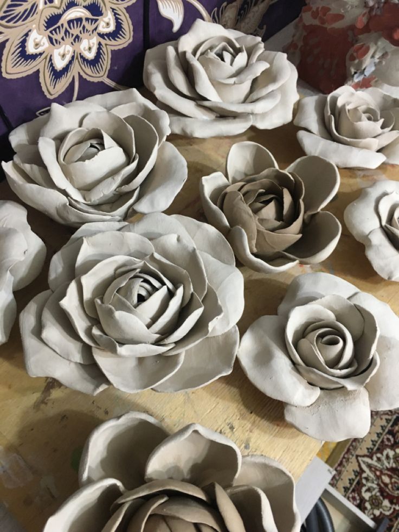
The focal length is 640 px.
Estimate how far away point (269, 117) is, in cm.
53.7
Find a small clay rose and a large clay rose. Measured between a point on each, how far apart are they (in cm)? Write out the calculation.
Small clay rose: pixel (273, 207), depth ≈ 46.7 cm
Large clay rose: pixel (173, 484), depth ≈ 34.0 cm
Gap across the image ≈ 17.3 cm
Depth gap = 46.7 - 34.0 = 12.7 cm
Straight-line distance = sqrt(gap across the image^2 + depth gap^2) = sqrt(17.3^2 + 12.7^2) = 21.5 cm
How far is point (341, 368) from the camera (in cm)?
41.4
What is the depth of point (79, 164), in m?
0.427
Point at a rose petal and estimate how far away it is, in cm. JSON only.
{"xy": [50, 358], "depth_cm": 38.6}
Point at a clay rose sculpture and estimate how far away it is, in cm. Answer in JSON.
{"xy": [137, 307], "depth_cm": 37.9}
